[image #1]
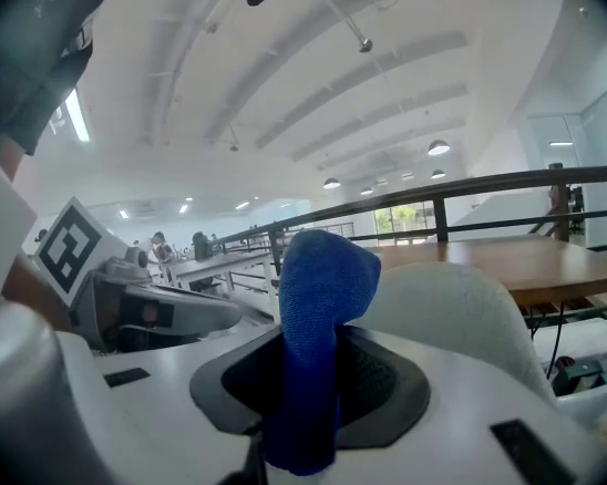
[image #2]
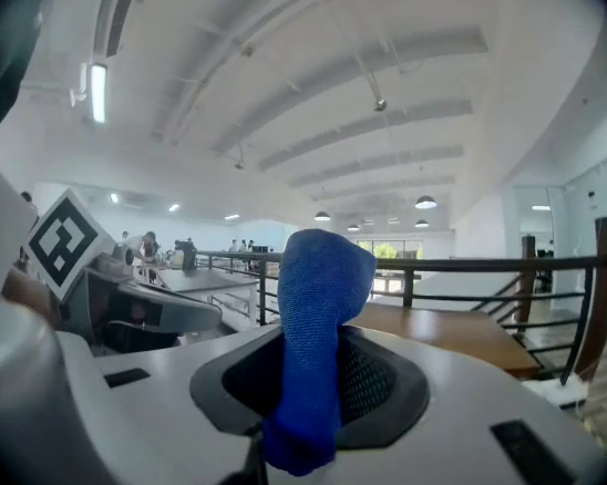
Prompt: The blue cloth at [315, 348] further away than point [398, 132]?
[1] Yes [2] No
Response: 2

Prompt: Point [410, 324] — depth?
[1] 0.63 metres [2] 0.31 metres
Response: 1

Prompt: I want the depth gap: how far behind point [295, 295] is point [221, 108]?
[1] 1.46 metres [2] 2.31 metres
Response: 2

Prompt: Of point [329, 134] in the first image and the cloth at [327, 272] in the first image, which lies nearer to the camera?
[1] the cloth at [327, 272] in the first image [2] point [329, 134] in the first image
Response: 1

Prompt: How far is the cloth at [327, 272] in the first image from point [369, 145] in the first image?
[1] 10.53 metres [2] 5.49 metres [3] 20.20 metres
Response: 2

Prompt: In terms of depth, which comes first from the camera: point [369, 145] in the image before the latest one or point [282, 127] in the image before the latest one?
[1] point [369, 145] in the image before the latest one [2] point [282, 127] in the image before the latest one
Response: 2

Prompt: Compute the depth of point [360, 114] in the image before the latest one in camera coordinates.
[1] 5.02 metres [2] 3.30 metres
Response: 2

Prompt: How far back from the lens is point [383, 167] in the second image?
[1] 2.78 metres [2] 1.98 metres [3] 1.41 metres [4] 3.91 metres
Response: 4

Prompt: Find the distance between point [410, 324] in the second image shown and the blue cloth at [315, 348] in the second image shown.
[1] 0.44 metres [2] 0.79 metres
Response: 2

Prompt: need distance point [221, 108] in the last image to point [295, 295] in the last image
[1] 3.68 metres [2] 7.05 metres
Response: 1

